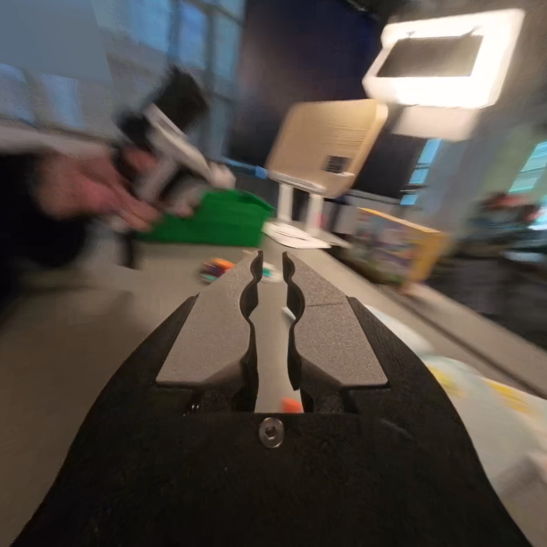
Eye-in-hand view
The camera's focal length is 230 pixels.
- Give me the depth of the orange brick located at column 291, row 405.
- 18.2 cm
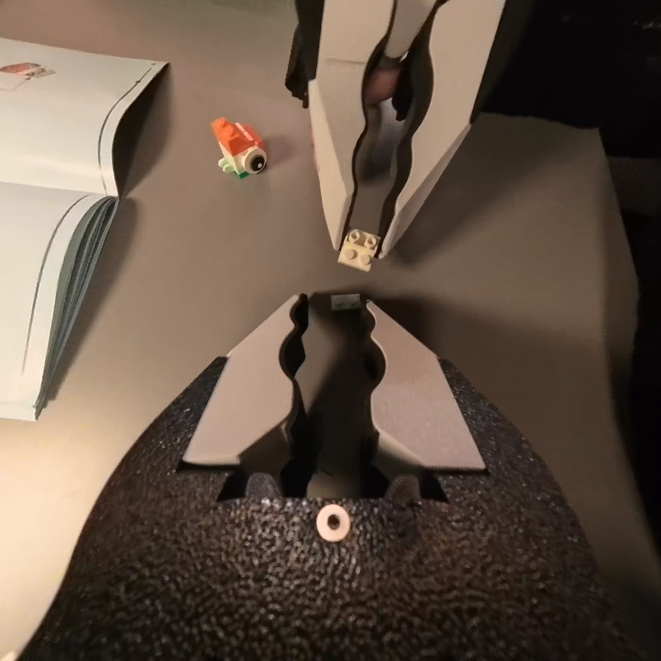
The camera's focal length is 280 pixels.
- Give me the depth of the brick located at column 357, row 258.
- 13.3 cm
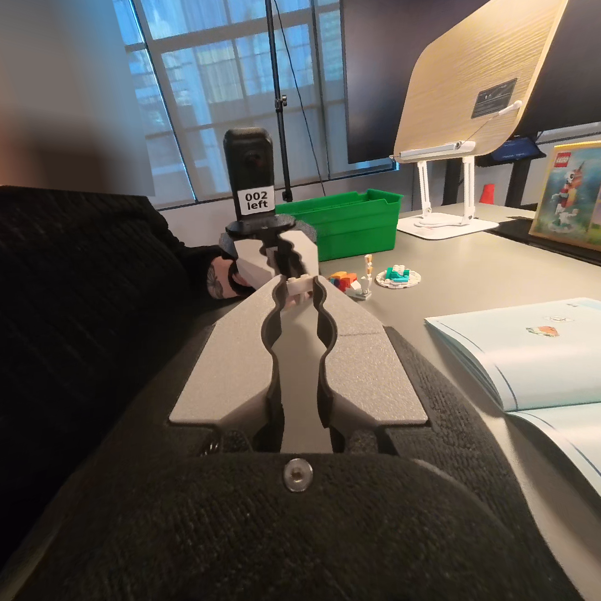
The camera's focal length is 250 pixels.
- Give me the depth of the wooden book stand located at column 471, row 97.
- 46.0 cm
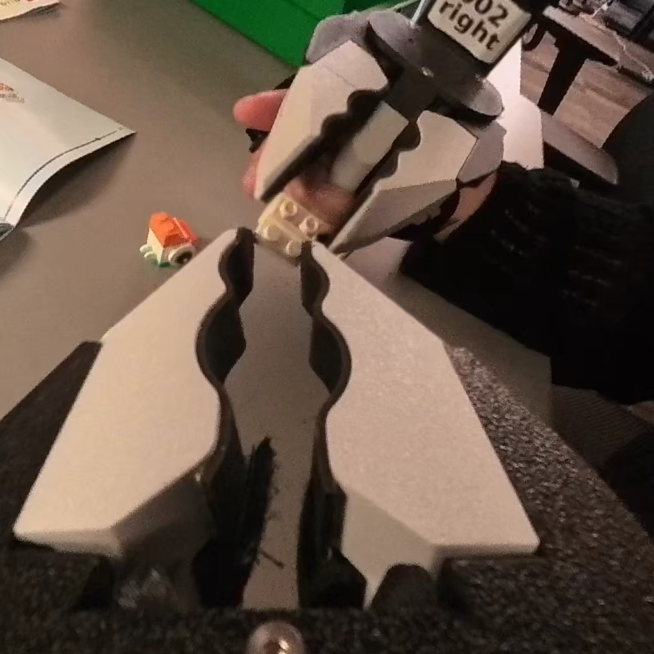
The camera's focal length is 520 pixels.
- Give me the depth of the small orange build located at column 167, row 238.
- 26.0 cm
